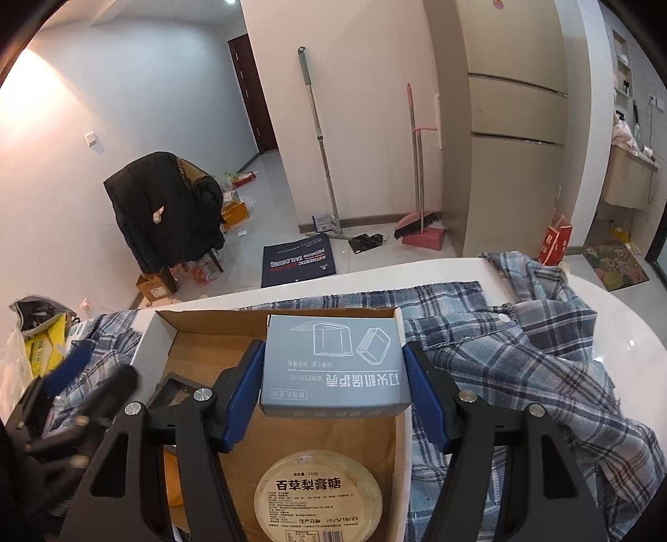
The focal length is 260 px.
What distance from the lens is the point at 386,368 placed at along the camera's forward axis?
0.104 meters

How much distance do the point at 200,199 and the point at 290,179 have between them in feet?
1.869

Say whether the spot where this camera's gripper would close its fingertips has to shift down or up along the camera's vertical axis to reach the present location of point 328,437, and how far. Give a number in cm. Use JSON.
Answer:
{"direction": "down", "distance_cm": 7.7}

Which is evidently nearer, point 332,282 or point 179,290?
point 332,282

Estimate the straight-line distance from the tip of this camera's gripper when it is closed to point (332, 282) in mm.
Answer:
160

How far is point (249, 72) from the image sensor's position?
2.814 meters

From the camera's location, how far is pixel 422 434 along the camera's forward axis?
15.3 cm

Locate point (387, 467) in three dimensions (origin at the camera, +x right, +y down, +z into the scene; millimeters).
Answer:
(37, 126, 134)

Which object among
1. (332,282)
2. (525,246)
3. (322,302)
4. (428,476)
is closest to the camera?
(428,476)

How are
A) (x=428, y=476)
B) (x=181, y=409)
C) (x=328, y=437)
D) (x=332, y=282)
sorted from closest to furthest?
(x=181, y=409) < (x=428, y=476) < (x=328, y=437) < (x=332, y=282)

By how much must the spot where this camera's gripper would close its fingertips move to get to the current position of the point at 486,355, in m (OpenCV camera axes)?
(0.116, 0.022, 0.034)

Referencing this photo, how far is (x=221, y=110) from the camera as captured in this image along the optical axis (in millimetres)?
2636

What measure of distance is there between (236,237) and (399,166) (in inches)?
51.00

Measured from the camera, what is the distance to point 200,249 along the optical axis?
1.285m

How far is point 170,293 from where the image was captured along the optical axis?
149.1 centimetres

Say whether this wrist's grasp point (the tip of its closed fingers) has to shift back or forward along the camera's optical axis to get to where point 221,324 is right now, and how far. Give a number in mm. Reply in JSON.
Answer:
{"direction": "forward", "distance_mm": 90}

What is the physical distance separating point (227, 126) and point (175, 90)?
112.9 centimetres

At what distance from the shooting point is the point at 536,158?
29.44 inches

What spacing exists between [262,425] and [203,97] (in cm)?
342.2

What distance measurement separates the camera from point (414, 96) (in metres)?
1.041

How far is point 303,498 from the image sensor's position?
0.097m

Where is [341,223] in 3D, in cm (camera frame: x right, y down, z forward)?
(5.7, -35.4, 163.3)

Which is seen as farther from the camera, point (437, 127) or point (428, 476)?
point (437, 127)

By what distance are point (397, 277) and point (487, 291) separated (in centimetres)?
10.1

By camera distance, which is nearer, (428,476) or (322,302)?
(428,476)

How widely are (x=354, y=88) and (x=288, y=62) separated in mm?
382

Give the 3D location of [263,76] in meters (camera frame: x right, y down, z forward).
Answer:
(-0.375, -1.096, 1.034)
